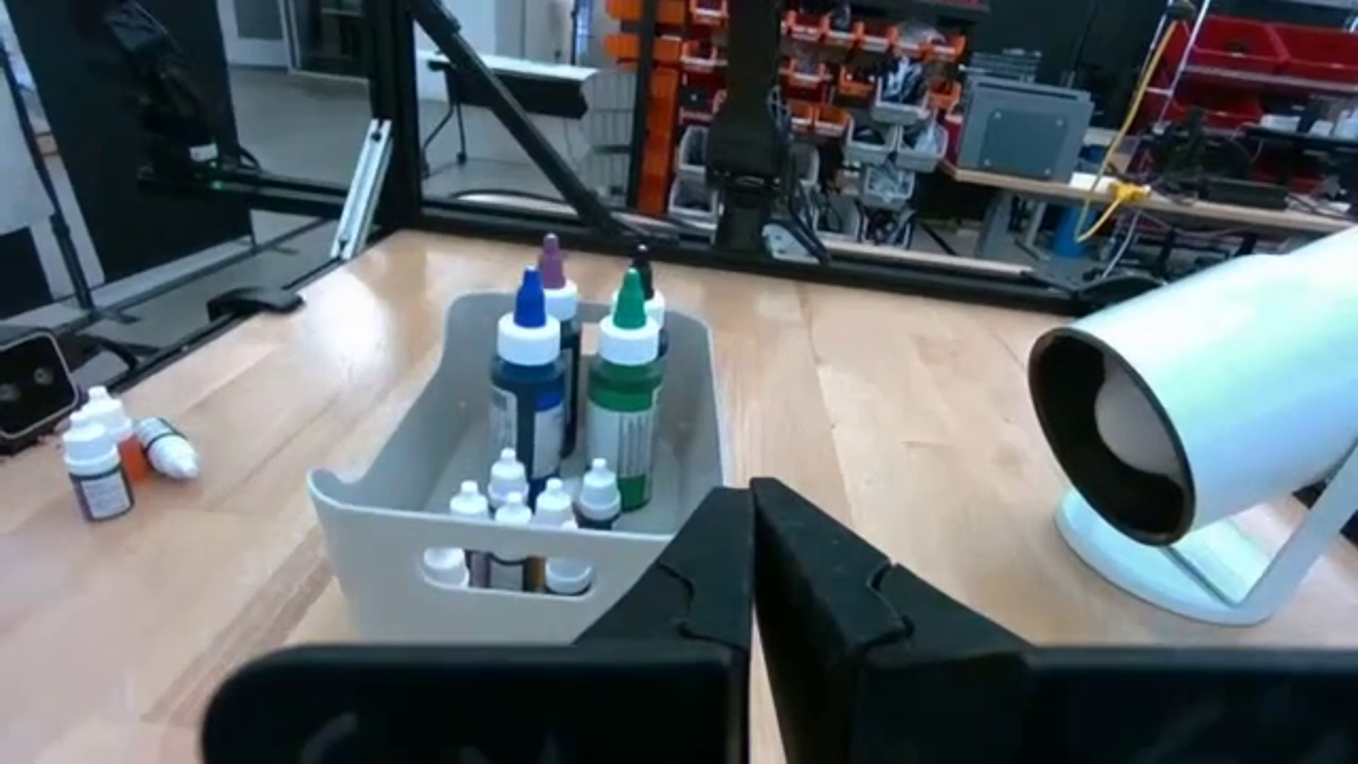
To move the view from the white-capped bottle at (516, 569) over to the small white bottle at (96, 474), should the camera pan left or right? Answer in JSON.
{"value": "left"}
Dragging a cursor across the photo from the left edge to the right edge, which would it pass first, the white-capped bottle at (516, 569) or the small white bottle at (96, 474)? Answer in JSON.
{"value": "the small white bottle"}
